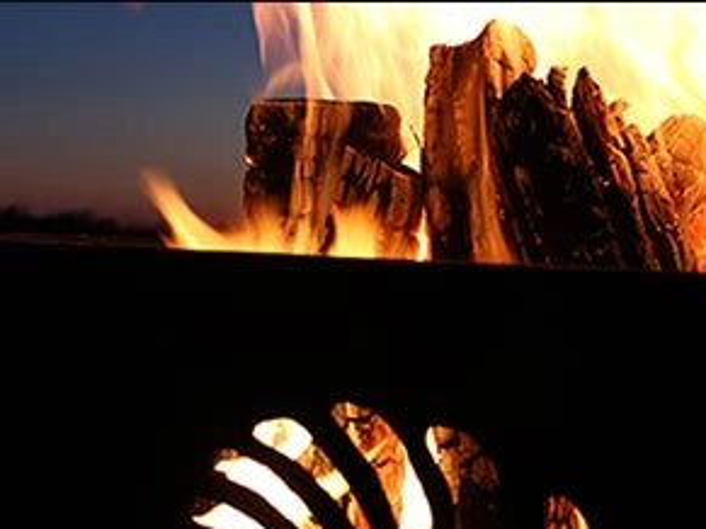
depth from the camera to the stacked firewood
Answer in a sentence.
That's 1.66 m.
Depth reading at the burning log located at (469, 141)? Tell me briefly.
Depth: 1.71 m.
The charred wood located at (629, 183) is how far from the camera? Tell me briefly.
Maybe 1.65 m.
